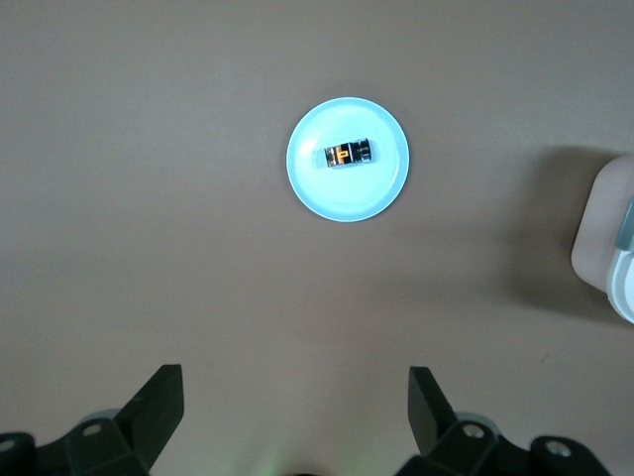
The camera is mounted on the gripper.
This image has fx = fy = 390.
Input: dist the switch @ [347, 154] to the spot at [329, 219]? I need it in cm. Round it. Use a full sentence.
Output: The real-world distance between the switch @ [347, 154] and the spot at [329, 219] is approximately 11 cm.
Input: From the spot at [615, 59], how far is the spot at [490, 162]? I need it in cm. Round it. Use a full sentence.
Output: The spot at [615, 59] and the spot at [490, 162] sit about 22 cm from each other.
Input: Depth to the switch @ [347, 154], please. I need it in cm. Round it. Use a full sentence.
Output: The picture puts the switch @ [347, 154] at a depth of 56 cm.
